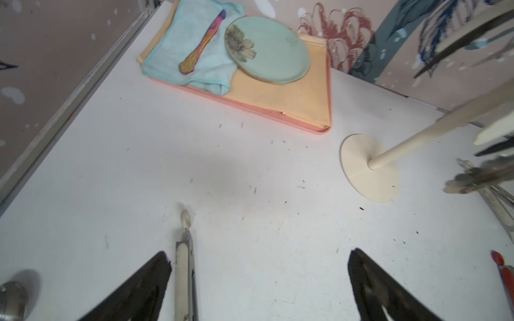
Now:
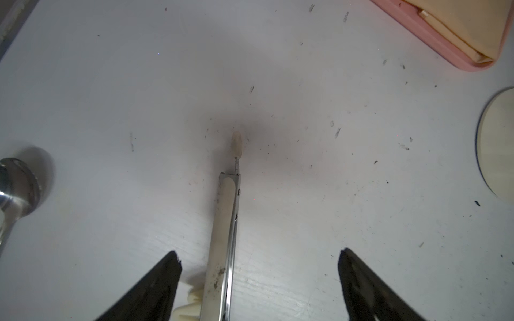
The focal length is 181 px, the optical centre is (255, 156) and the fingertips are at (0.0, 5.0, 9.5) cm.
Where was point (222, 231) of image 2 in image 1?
[182, 285]
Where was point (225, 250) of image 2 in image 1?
[186, 299]
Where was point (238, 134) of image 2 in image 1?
[186, 212]
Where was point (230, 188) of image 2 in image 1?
[183, 251]
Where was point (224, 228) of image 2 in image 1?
[183, 282]
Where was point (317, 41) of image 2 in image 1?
[228, 141]
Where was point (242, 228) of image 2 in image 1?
[201, 281]
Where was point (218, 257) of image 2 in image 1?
[181, 307]
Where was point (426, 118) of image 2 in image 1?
[308, 165]
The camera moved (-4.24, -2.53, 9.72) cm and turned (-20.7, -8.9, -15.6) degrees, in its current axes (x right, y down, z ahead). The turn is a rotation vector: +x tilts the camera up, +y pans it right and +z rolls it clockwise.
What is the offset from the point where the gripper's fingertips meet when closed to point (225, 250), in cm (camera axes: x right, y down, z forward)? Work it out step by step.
Match in image 1: (186, 299)
Lens distortion: small
Corrected for the turn = (186, 299) rotated by (20.7, 8.9, 15.6) degrees = (204, 195)
Parallax in y = 195 - 250 = -55 px
Pixels from centre = 195 - 156 = 39 px
Depth = (focal length · move down - pixels from centre · move ahead) / parallax = (181 · (-2.53) - 39 · 9.72) / (-55) = (-457.93 - 379.08) / (-55) = -837.01 / (-55) = 15.2 cm
Right of the camera ≈ -2.6 cm
Down from the camera ≈ 7.4 cm
Offset = (right, down, depth) - fingertips = (-2.6, 7.4, 15.2) - (0.0, 5.0, 9.5) = (-2.6, 2.4, 5.7) cm
Would the fingertips close on that exact spot? no
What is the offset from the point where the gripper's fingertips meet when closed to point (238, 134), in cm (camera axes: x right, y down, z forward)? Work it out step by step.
Match in image 1: (186, 212)
Lens distortion: small
Corrected for the turn = (186, 212) rotated by (20.7, 8.9, 15.6) degrees = (215, 129)
Parallax in x = 215 - 238 = -23 px
Pixels from centre = 215 - 255 = -40 px
Depth = (focal length · move right - pixels from centre · move ahead) / parallax = (181 · (-4.24) - (-40) · 9.72) / (-23) = (-767.44 - (-388.8)) / (-23) = -378.64 / (-23) = 16.5 cm
Right of the camera = (x - centre x) · depth / focal length = (238 - 255) · 16.5 / 181 = -1.5 cm
Down from the camera = (y - centre y) · depth / focal length = (134 - 156) · 16.5 / 181 = -2.0 cm
Offset = (right, down, depth) - fingertips = (-1.5, -2.0, 16.5) - (0.0, 5.0, 9.5) = (-1.5, -7.0, 7.0) cm
Would the fingertips close on that exact spot? no
